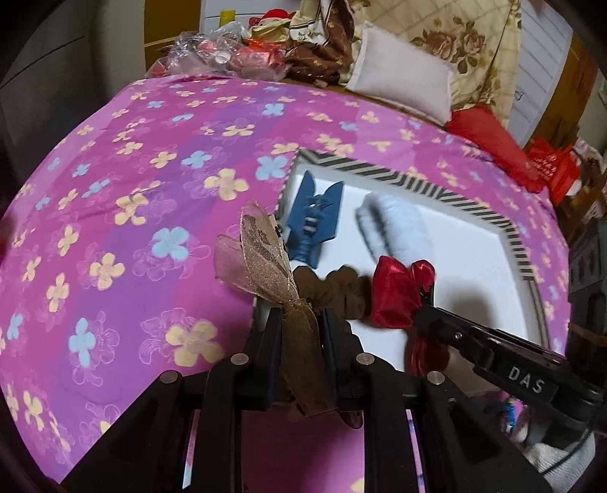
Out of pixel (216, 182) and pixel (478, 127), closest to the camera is pixel (216, 182).
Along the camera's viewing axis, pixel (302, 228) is 16.3 centimetres out.
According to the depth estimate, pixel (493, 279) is 22.2 centimetres from the camera.
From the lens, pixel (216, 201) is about 21.7 centimetres away.
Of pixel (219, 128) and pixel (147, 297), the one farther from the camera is pixel (219, 128).
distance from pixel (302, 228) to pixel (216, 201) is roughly 10.7 centimetres
